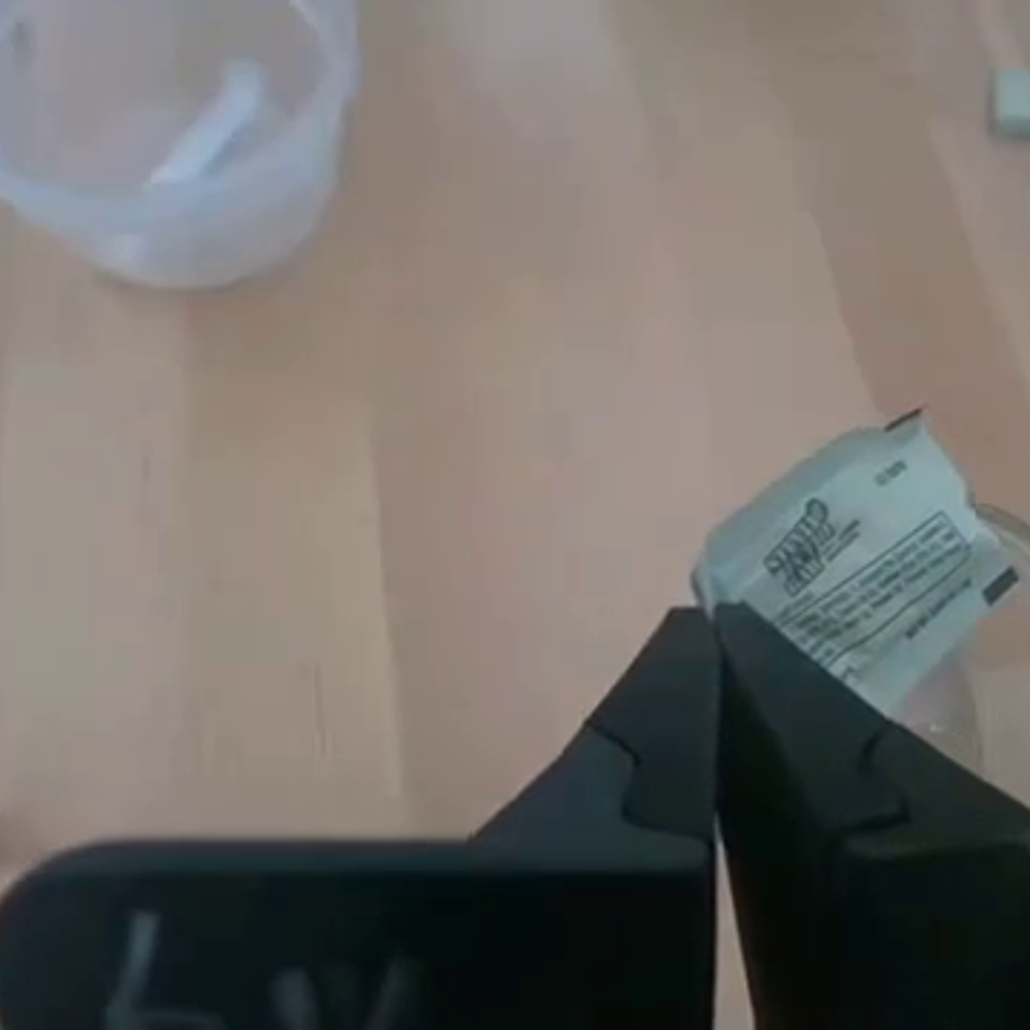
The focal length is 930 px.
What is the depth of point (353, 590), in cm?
23.3
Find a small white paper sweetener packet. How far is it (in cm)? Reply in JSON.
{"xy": [859, 556], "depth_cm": 11.8}
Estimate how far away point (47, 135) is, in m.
0.258
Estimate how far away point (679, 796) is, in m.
0.065
